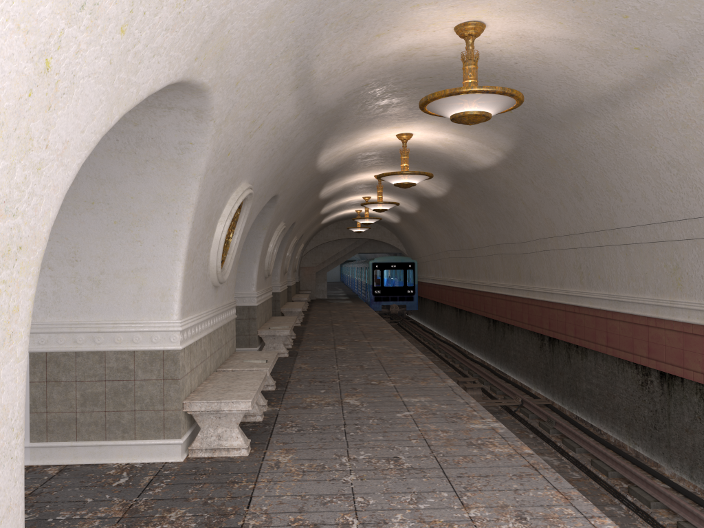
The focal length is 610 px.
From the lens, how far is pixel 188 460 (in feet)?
17.5

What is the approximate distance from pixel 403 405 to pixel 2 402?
17.9 feet

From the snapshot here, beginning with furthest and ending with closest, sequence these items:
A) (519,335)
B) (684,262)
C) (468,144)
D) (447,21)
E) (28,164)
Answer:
(519,335) > (468,144) > (684,262) > (447,21) > (28,164)

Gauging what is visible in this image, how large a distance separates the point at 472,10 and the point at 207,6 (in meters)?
3.18

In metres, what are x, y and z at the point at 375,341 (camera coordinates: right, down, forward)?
(0.53, 1.73, 13.65)

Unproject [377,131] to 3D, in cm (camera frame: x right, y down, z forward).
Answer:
(42, -223, 1025)

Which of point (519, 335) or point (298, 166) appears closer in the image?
point (298, 166)

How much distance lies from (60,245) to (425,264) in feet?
69.7

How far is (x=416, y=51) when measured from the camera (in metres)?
6.50

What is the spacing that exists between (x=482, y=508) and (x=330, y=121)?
546 centimetres

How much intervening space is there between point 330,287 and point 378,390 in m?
42.3

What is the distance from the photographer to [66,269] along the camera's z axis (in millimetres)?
5266

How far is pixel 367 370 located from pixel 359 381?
95cm

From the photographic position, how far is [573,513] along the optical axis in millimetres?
4117

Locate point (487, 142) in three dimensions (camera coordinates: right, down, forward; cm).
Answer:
(227, -203, 1019)

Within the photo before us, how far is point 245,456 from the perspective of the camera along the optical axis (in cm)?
543

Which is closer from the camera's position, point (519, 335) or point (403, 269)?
point (519, 335)

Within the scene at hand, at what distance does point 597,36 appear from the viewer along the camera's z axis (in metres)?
5.68

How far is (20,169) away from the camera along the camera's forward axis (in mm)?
2293

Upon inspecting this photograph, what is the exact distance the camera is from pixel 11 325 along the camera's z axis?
8.01ft

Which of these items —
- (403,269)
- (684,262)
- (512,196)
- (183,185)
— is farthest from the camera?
(403,269)

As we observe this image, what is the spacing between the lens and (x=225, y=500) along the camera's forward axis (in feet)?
14.5

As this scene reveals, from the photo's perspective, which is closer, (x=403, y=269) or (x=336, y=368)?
(x=336, y=368)
